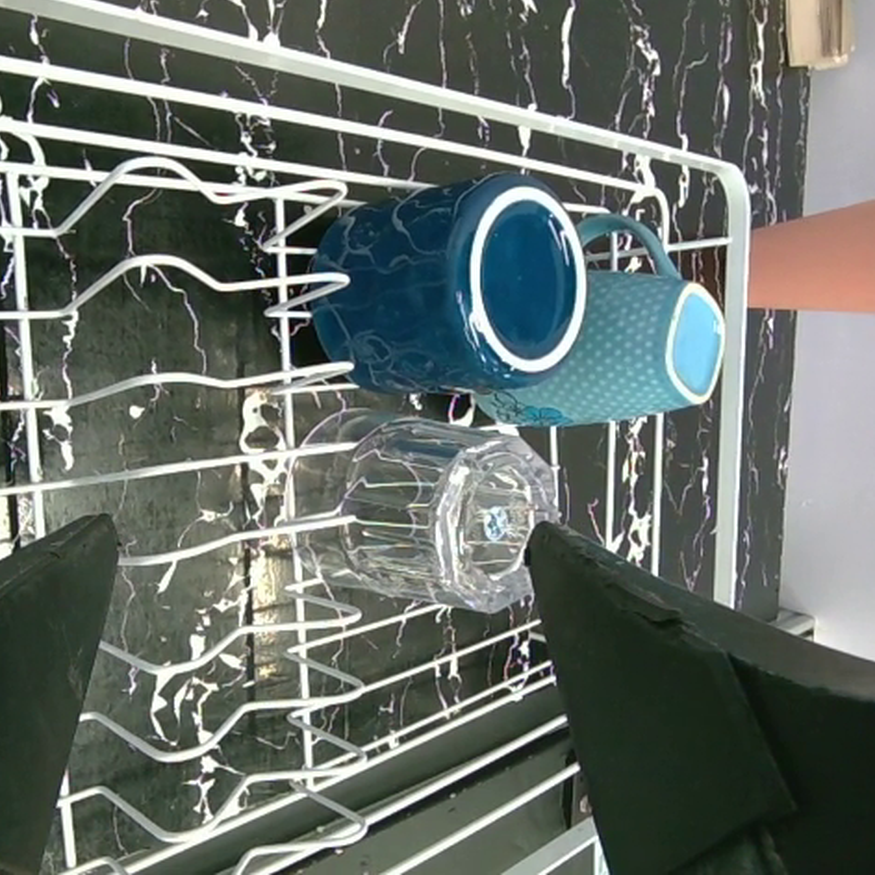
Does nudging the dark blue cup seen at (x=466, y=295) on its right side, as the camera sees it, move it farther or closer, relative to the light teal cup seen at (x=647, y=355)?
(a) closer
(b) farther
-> (b)
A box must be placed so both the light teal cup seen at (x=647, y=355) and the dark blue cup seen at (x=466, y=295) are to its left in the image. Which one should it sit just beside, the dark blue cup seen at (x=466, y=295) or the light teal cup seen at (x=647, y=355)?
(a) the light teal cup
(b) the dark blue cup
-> (a)
